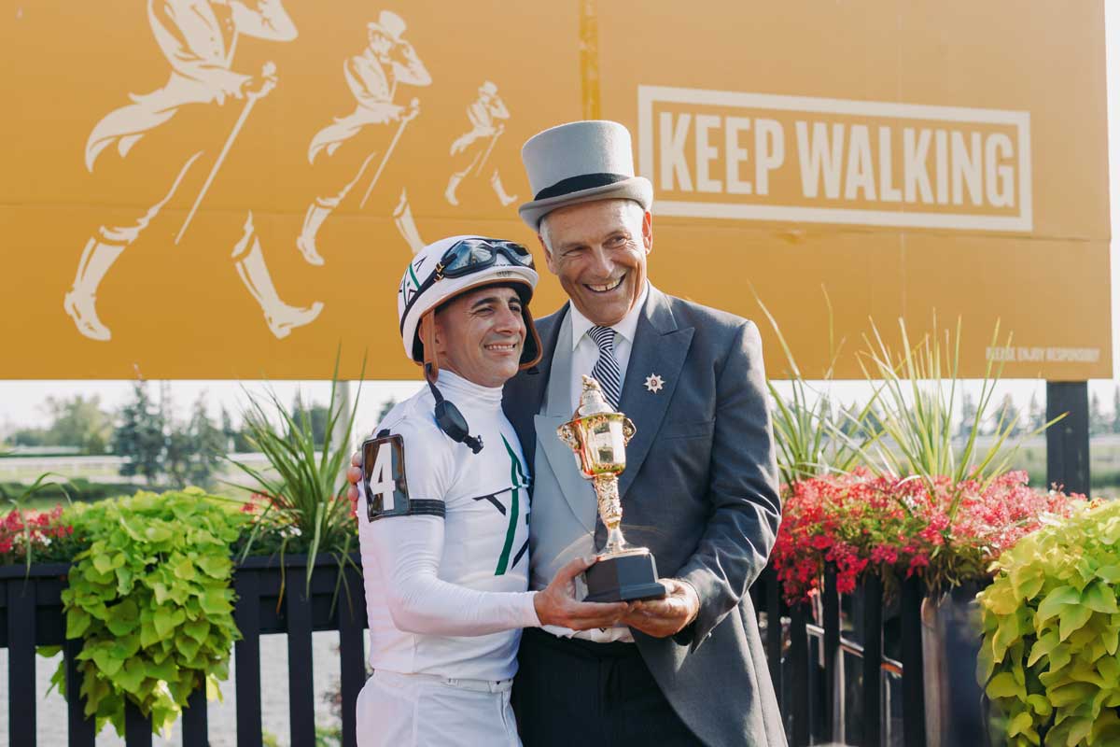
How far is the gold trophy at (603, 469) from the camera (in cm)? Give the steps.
Opposite edges: (591, 377), (624, 602)
True span ≈ 39.6 cm
Span in the image = √((624 − 591)² + (602 − 377)²) = 227 px
Focal length ≈ 1030 px
Distance from the camera = focal length × true span ÷ span in the image = 1030 × 39.6 ÷ 227 = 179.7 cm
